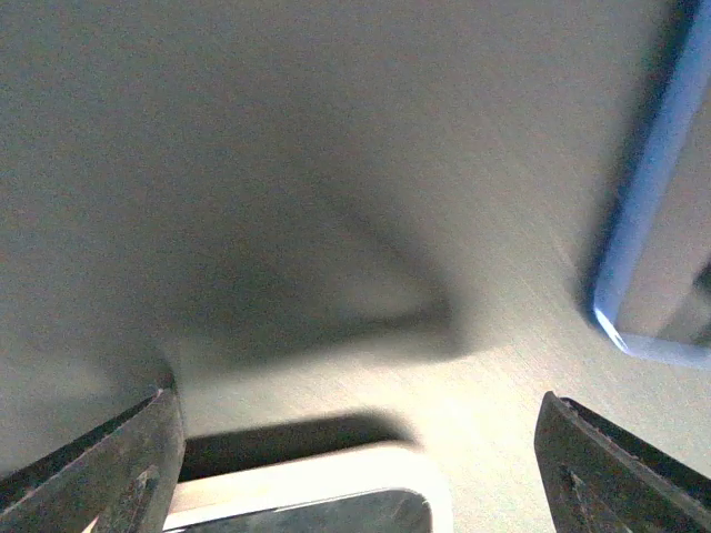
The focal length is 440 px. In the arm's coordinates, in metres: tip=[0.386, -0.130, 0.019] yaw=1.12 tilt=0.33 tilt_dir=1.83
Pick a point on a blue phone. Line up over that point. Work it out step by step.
Blue phone: pixel (652, 283)
Where the gripper would land: (348, 395)
Error right in the image ≈ 0.085 m
Error up in the image ≈ 0.024 m
Image right, in the arm's axes = (cos(yaw), sin(yaw)) = (cos(1.12), sin(1.12)) = (0.436, 0.900)
Image up, in the arm's axes = (-sin(yaw), cos(yaw)) = (-0.900, 0.436)
Move = error right × image right + error up × image up = 0.085 × (0.436, 0.900) + 0.024 × (-0.900, 0.436) = (0.015, 0.087) m
New position = tip + move = (0.386, -0.130) + (0.015, 0.087) = (0.401, -0.043) m
Distance to move = √(0.015² + 0.087²) = 0.088 m
Lined up to begin with (within 0.02 m)? 0.088 ≥ 0.02, so no
